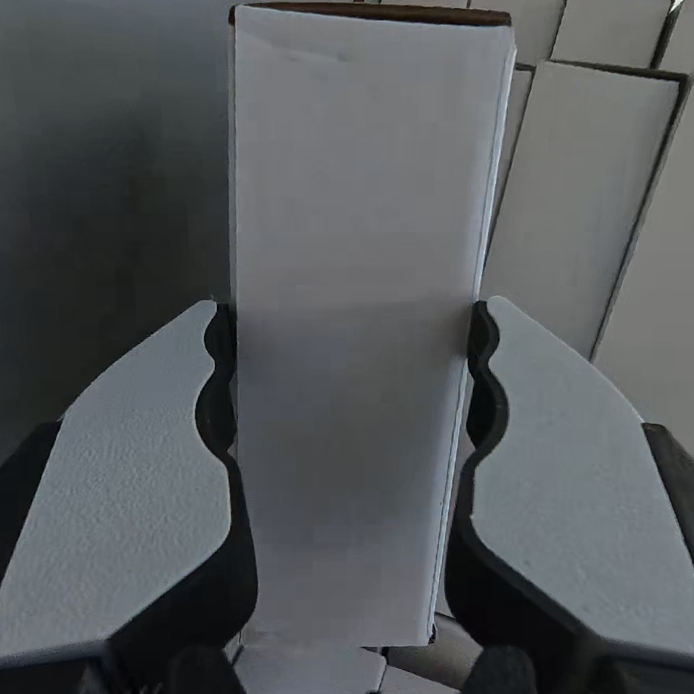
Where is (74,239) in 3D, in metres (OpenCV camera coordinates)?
(-0.077, -0.031, 0.166)

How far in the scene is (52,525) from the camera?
0.075 meters

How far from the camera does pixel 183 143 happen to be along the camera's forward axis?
20.5 cm

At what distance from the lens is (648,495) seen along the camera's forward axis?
79mm

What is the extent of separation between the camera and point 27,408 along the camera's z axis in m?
0.166

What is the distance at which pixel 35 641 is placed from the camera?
62mm

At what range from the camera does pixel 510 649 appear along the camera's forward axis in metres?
0.061

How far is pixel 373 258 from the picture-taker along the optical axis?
0.123m

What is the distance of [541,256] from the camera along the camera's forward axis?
242 millimetres

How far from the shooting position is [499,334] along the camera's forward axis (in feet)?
0.367
